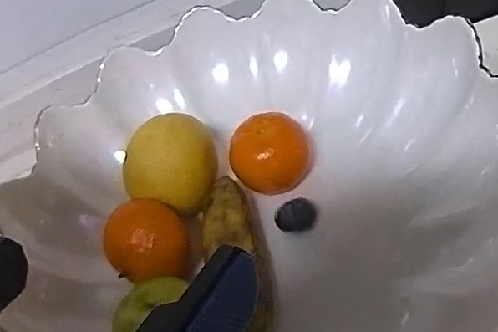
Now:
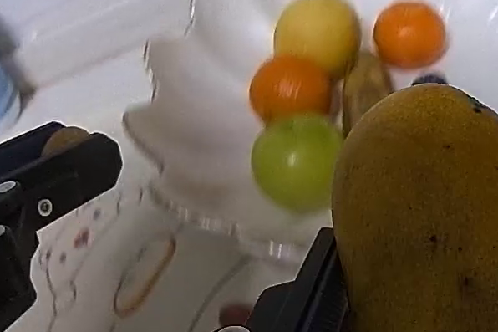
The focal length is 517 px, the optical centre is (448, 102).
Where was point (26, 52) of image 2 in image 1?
out of view
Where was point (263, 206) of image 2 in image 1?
out of view
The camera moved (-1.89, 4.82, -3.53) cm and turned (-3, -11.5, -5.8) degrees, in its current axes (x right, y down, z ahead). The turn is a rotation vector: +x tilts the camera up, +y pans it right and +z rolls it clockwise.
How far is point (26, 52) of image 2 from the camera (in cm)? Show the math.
Match in image 1: out of view, so can't triangulate
Depth ≈ 36.1 cm
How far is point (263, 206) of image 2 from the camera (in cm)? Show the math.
Match in image 1: out of view, so can't triangulate
Depth ≈ 24.2 cm
